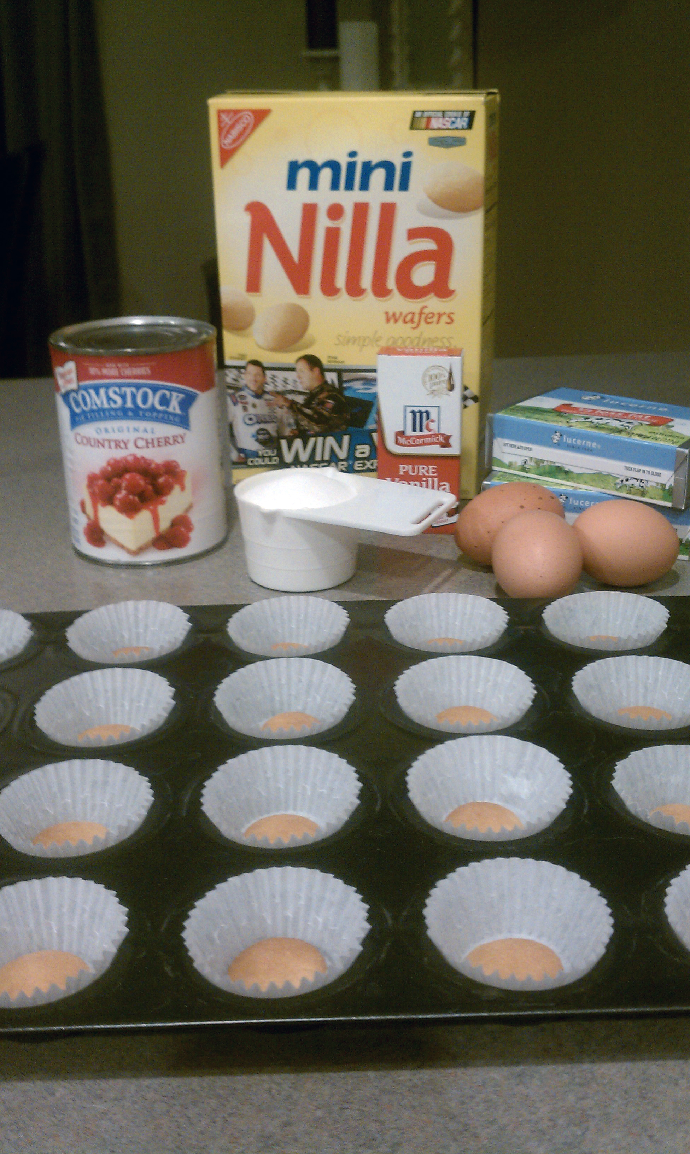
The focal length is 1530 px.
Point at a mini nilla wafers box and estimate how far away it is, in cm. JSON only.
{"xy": [351, 262], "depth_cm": 76.7}
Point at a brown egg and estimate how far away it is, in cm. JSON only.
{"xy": [625, 542], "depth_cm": 70.5}
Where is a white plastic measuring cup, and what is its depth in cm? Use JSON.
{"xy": [324, 522], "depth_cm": 70.3}
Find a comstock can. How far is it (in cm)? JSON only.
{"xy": [141, 438], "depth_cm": 71.3}
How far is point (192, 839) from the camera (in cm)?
54.2
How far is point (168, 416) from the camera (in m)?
0.71
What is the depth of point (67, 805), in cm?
58.2
